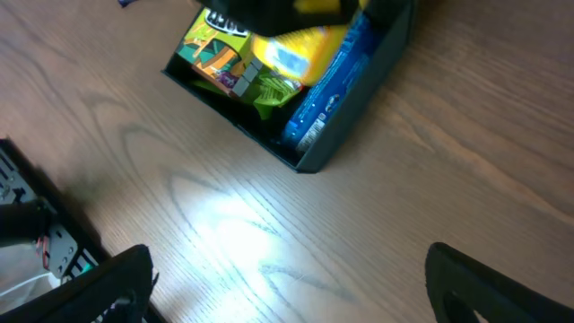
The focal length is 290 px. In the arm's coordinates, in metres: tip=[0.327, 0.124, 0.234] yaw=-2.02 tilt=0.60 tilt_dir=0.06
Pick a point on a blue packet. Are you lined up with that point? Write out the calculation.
Blue packet: at (326, 95)
Where the gripper would land if it went straight down: (354, 209)
Offset right in the image ~ -0.022 m
Offset up in the image ~ 0.119 m
Image right, in the arm's axes = (cos(yaw), sin(yaw)) = (cos(-2.02), sin(-2.02)) = (-0.434, -0.901)
Image up, in the arm's axes = (-sin(yaw), cos(yaw)) = (0.901, -0.434)
Move = offset right * image right + offset up * image up = -0.022 * (-0.434, -0.901) + 0.119 * (0.901, -0.434) = (0.117, -0.032) m
Goal = tip + move = (0.327, 0.124) + (0.117, -0.032) = (0.444, 0.092) m
Distance to move = sqrt(0.117**2 + (-0.032)**2) = 0.121 m
Lined up (within 0.02 m)? 0.121 >= 0.02, so no
